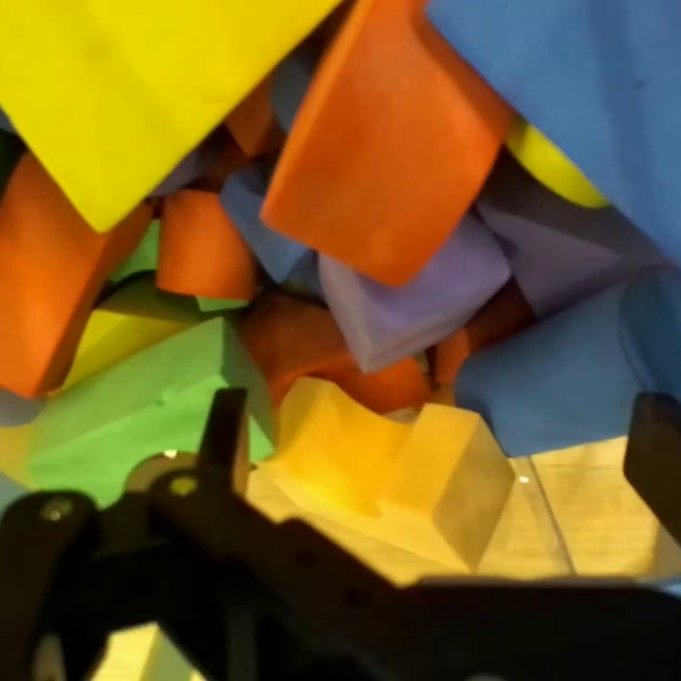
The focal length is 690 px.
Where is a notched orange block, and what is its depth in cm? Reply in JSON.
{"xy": [402, 121], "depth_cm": 13.7}
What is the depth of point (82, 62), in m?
0.14
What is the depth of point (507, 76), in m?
0.13
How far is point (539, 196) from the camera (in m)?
0.17
